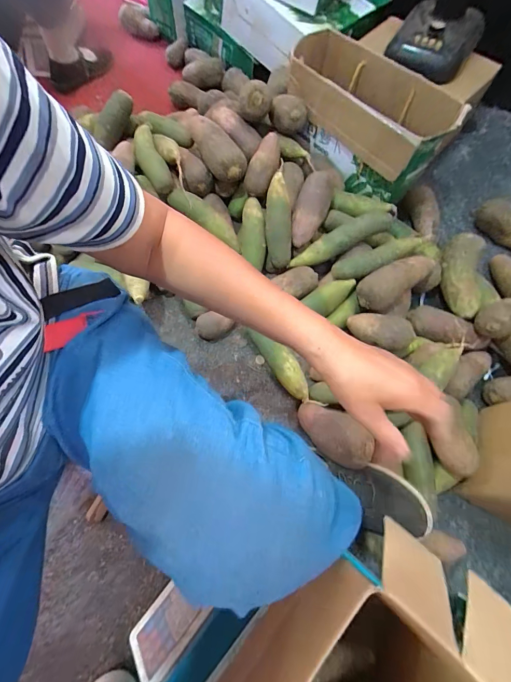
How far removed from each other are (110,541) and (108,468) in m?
0.472

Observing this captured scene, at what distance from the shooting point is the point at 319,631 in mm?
262

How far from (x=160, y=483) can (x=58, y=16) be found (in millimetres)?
1362

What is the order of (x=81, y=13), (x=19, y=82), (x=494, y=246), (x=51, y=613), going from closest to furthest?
1. (x=19, y=82)
2. (x=51, y=613)
3. (x=494, y=246)
4. (x=81, y=13)

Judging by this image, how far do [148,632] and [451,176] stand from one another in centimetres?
125.1

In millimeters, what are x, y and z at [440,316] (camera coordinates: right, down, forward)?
(388, -52, 707)

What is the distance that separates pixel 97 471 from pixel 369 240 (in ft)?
2.394

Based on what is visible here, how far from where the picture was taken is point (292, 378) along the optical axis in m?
0.665

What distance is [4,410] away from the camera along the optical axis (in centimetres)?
25.2

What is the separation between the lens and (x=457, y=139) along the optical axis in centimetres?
96.9

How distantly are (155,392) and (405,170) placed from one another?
0.763m

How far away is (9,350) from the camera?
0.226 metres

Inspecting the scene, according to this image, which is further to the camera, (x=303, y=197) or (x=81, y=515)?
(x=303, y=197)

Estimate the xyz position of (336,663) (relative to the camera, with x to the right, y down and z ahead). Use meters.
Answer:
(0.090, 0.362, 0.372)

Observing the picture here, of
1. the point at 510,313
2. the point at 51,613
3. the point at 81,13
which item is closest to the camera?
the point at 51,613

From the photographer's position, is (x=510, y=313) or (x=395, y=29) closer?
(x=510, y=313)

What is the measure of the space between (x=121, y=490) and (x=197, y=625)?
0.410 metres

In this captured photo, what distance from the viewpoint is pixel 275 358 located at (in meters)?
0.664

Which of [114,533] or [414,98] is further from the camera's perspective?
[414,98]

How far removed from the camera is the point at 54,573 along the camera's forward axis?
1.800 ft

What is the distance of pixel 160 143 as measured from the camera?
29.53 inches

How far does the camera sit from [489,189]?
2.987 ft

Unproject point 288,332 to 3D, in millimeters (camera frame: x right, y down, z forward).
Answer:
(28, -8, 289)
